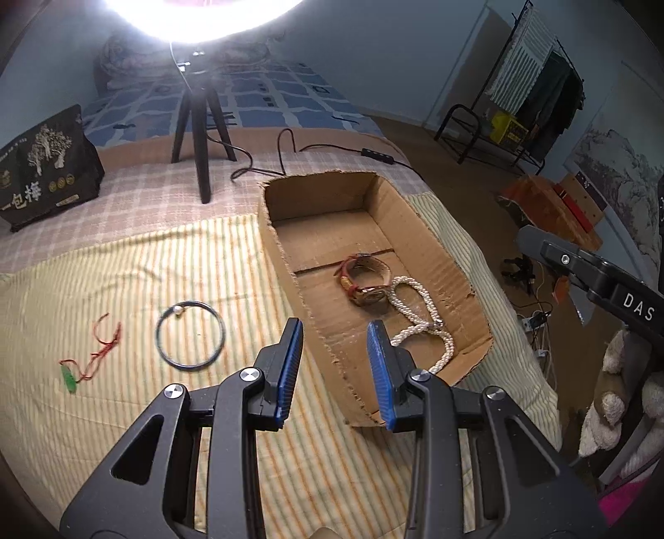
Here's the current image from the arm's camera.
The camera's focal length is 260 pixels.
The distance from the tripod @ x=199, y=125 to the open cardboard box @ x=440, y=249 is 334 mm.
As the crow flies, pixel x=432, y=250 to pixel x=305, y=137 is 354 mm.
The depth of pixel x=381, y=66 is 1341 mm.
